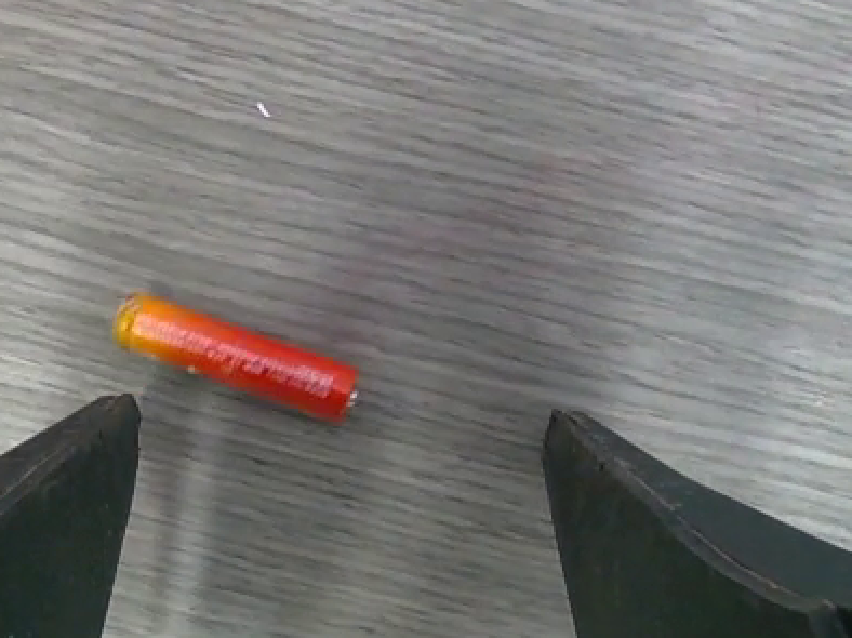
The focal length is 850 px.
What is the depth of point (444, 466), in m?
0.15
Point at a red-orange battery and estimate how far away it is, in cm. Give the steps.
Pixel: (156, 327)
Edge pixels: (117, 314), (355, 399)
Size in the image = sqrt((355 - 117)^2 + (399 - 314)^2) = 253 px
Physical size: about 4.5 cm
Depth = focal length * physical size / size in the image = 850 * 4.5 / 253 = 15.1 cm
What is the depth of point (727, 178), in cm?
15.0
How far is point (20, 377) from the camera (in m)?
0.15
